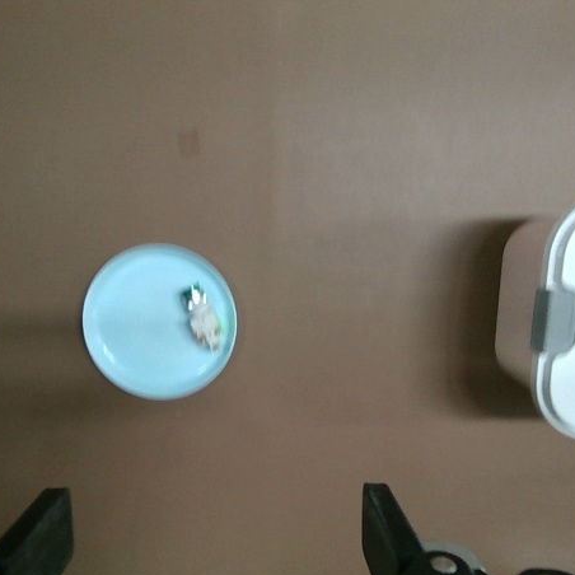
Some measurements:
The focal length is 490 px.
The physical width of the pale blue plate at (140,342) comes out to 18.3cm.
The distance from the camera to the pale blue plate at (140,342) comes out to 60.6cm.
